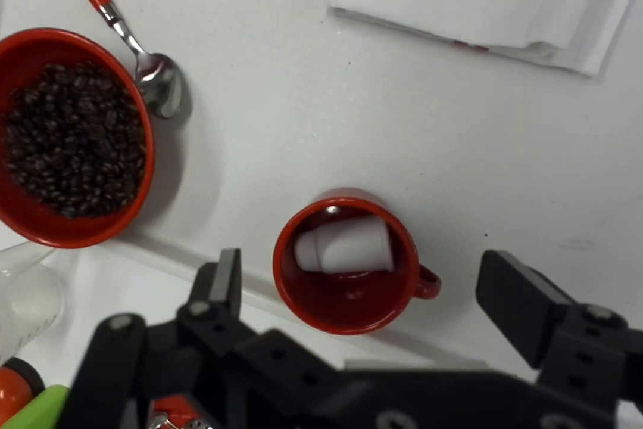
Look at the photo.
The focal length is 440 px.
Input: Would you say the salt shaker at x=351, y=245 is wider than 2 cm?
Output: Yes.
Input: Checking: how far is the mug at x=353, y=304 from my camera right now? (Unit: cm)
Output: Approx. 33.2 cm.
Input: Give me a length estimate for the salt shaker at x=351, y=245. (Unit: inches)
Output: Approx. 2.8 in.
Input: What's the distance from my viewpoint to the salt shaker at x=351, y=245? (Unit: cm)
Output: Approx. 31.8 cm.
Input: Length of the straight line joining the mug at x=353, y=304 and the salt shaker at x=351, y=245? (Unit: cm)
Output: Approx. 4.8 cm.
